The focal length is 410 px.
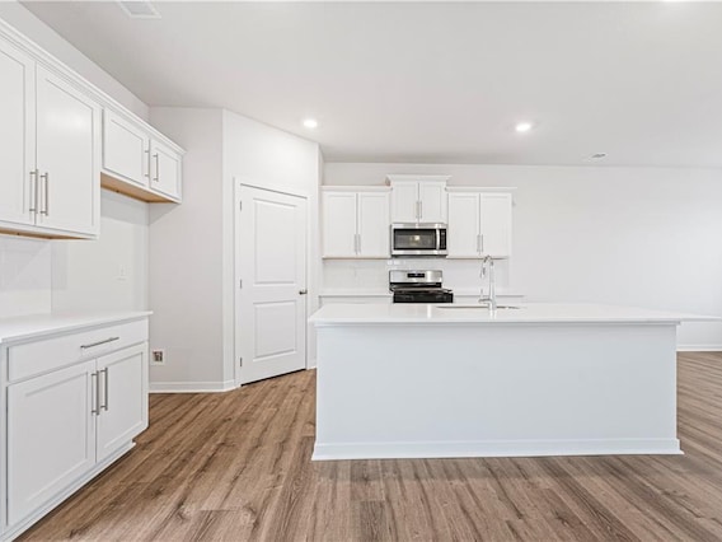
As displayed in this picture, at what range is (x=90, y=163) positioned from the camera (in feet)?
8.26

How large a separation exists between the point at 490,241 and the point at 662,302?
276 centimetres

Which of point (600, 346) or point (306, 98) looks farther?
point (306, 98)

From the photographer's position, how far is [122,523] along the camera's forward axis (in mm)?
1846

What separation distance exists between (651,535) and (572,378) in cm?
90

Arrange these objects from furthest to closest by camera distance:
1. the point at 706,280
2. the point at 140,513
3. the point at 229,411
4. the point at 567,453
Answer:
the point at 706,280
the point at 229,411
the point at 567,453
the point at 140,513

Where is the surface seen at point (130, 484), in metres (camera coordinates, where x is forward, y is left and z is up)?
(2.18, 1.21, -1.12)

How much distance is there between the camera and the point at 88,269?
303 centimetres

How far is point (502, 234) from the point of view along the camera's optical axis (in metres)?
5.19

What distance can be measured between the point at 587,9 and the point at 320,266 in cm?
367

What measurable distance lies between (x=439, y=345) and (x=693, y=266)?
5.30 m

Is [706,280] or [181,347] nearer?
[181,347]

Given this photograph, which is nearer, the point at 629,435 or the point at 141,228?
the point at 629,435

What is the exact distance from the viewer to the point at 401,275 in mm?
5414

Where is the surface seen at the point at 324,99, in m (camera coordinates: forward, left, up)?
(3.55, 0.31, 1.49)

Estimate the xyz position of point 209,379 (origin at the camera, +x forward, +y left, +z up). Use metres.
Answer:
(3.85, 1.41, -1.02)

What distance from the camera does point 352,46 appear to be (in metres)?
2.71

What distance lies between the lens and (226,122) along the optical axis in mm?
3909

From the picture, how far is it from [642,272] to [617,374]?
3.99 meters

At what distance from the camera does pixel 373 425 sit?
2.47 meters

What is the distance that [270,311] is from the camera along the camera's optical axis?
4.27 m

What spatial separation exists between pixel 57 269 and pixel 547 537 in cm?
313

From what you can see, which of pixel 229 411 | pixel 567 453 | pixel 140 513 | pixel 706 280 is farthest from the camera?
pixel 706 280
